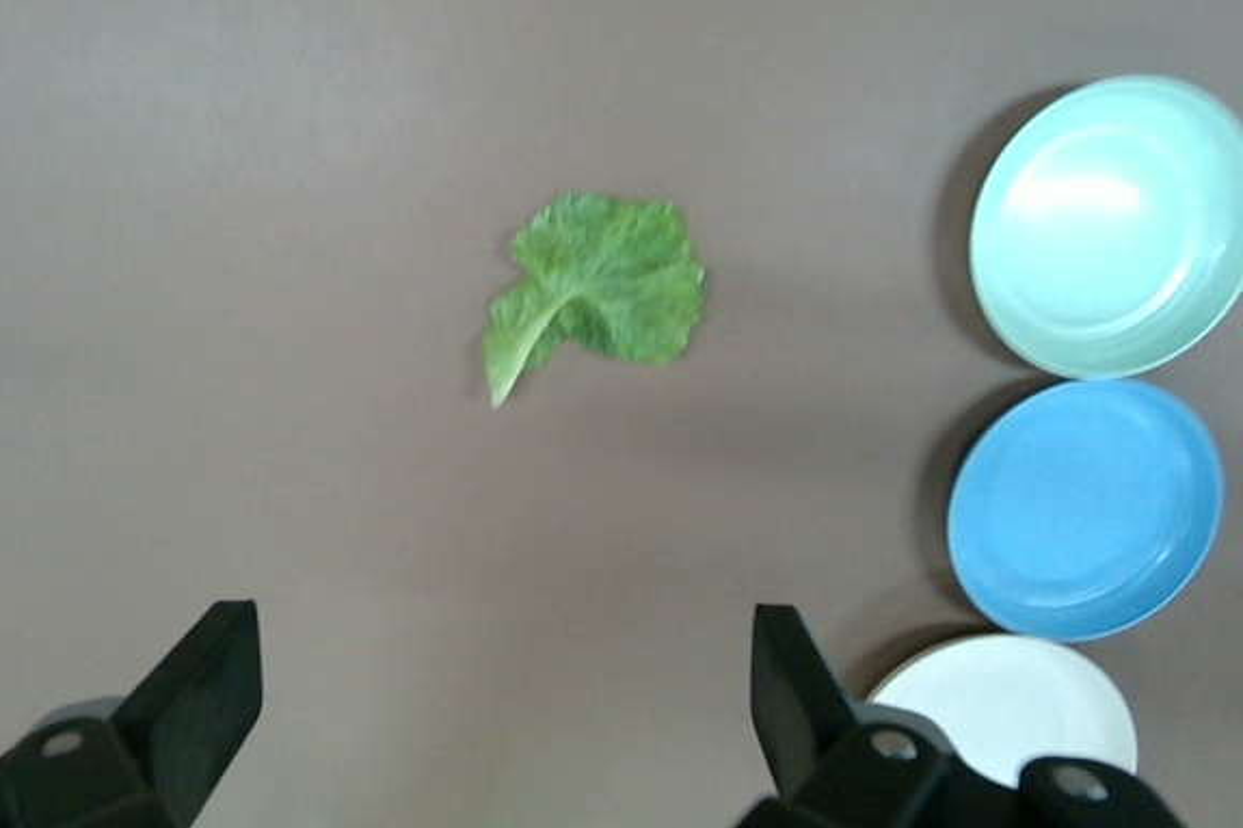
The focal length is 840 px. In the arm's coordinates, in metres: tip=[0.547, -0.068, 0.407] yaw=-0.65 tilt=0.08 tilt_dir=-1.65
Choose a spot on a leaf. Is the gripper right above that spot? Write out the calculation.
Leaf: pixel (610, 284)
Going straight down, the gripper lands at: (518, 338)
Gap right in the picture ~ 0.062 m
Gap up in the picture ~ 0.034 m
Picture right, in the arm's axes = (cos(yaw), sin(yaw)) = (cos(-0.65), sin(-0.65)) = (0.796, -0.605)
Picture up, in the arm's axes = (-sin(yaw), cos(yaw)) = (0.605, 0.796)
Move = gap right * picture right + gap up * picture up = 0.062 * (0.796, -0.605) + 0.034 * (0.605, 0.796) = (0.070, -0.010) m
Goal = tip + move = (0.547, -0.068) + (0.070, -0.010) = (0.617, -0.078) m
Distance to move = sqrt(0.070**2 + (-0.010)**2) = 0.071 m
Lined up (within 0.02 m)? 0.071 >= 0.02, so no
